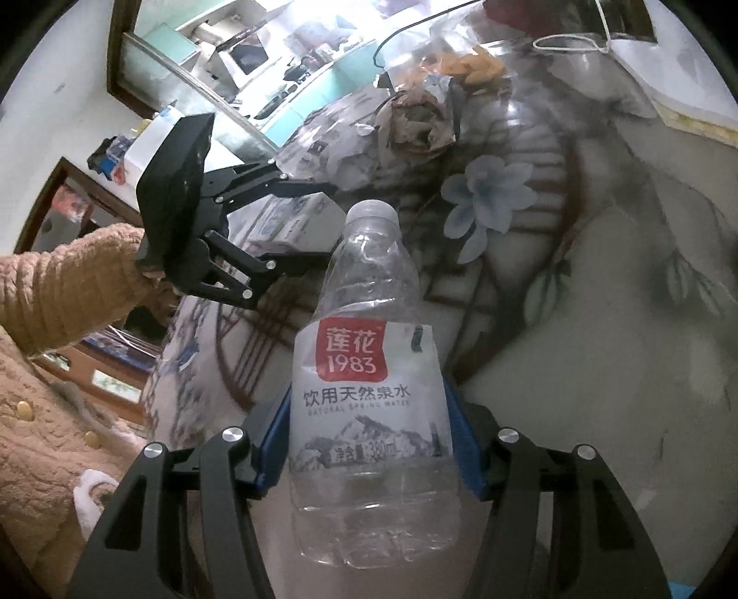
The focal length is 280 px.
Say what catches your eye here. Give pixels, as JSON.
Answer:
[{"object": "clear empty water bottle", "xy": [369, 392]}, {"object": "peach sleeve", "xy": [69, 281]}]

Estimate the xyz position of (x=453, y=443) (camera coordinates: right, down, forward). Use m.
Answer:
(0.028, 0.045, 0.086)

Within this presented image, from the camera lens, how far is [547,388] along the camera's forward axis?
0.102m

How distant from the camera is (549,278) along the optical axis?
121mm

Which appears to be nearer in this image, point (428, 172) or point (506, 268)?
point (506, 268)

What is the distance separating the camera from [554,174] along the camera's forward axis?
14.0 centimetres

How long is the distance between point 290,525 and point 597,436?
18.1 cm

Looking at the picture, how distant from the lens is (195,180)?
0.501ft

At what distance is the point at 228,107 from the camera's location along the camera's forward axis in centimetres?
131.9

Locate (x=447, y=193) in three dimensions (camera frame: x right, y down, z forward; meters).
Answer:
(0.056, -0.085, 0.189)

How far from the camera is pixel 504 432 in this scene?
2.93 inches

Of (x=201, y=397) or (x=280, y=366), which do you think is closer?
(x=280, y=366)

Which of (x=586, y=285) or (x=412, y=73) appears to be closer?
(x=586, y=285)

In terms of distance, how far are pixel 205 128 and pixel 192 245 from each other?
0.088m

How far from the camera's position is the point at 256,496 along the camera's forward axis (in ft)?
0.205

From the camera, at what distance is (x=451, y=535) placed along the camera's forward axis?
6.6 cm

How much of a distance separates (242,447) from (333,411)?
0.031m

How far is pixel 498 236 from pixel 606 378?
3.89 inches
